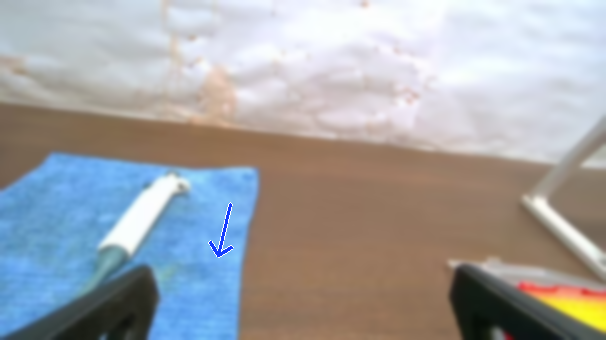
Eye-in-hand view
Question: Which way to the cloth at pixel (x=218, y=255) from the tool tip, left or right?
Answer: left

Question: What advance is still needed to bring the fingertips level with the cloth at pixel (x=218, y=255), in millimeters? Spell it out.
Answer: one hundred sixty-nine millimetres

